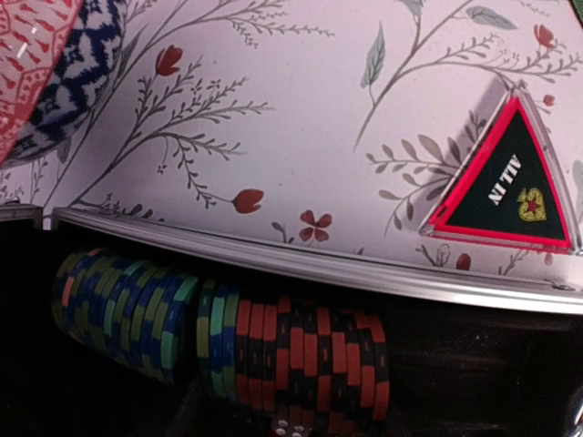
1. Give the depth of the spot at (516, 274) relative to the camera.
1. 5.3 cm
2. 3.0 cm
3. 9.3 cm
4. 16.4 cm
3
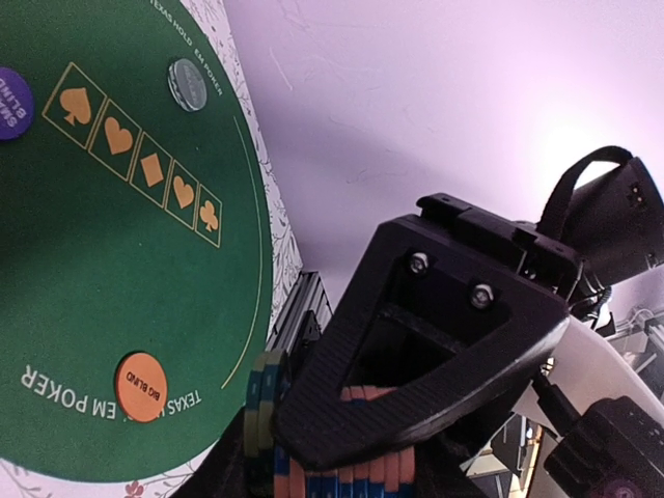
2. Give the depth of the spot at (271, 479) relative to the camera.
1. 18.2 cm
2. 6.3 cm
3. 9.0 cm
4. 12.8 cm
2
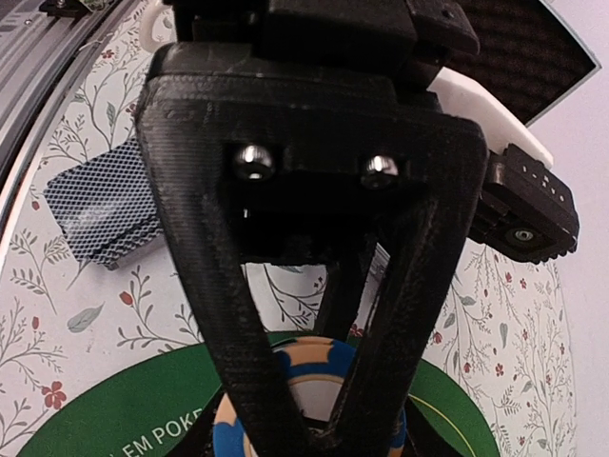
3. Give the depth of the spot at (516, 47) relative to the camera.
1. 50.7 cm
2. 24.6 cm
2
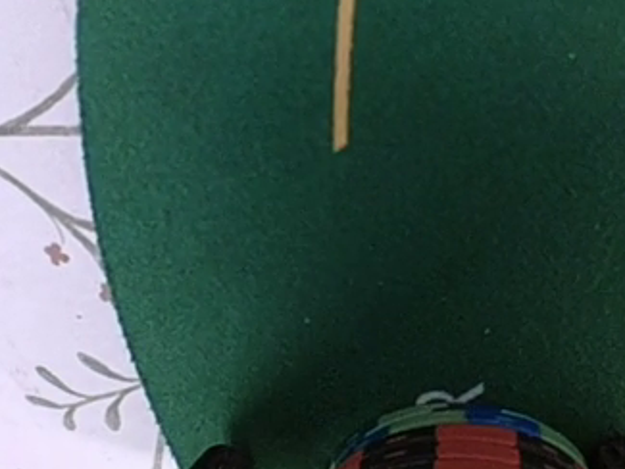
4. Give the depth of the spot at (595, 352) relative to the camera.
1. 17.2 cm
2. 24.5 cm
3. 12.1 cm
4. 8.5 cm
4
